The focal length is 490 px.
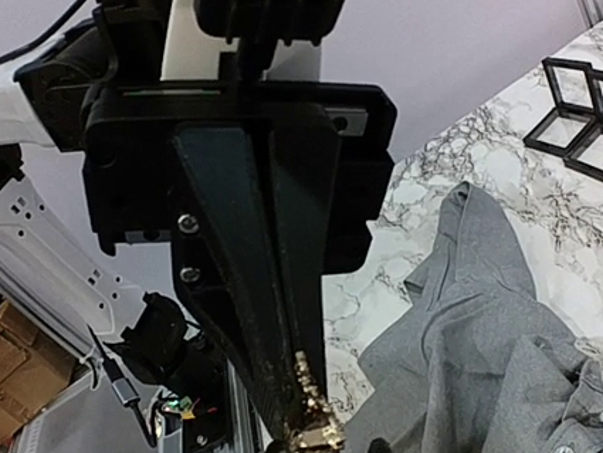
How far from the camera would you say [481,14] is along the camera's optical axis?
0.618m

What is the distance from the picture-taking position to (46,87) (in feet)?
0.741

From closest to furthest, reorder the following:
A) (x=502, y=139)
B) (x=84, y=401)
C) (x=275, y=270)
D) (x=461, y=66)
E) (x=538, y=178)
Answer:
(x=275, y=270), (x=538, y=178), (x=502, y=139), (x=461, y=66), (x=84, y=401)

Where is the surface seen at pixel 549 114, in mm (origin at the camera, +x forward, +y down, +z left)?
(520, -134, -299)

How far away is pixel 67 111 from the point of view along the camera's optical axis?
23.1 centimetres

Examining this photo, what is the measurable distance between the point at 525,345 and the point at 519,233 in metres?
0.188

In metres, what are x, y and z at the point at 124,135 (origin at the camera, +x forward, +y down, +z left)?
(0.125, -0.025, 0.049)

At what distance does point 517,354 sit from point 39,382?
0.816 meters

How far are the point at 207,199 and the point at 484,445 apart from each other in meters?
0.269

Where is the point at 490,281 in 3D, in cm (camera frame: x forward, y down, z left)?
(37.6, 4.6, -15.5)

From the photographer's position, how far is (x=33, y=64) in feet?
0.756

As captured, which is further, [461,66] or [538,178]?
[461,66]

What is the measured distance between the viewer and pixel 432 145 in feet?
2.114

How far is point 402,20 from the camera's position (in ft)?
1.976

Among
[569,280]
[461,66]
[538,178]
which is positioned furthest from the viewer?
[461,66]

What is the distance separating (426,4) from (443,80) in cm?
11.2

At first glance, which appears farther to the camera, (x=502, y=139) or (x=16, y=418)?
(x=16, y=418)

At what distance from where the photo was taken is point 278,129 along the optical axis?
0.127m

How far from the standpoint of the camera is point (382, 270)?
1.733 ft

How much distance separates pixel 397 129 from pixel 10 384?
0.806 m

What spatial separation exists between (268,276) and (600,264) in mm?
364

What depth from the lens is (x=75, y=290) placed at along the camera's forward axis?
1.458 feet

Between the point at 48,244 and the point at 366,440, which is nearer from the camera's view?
the point at 366,440
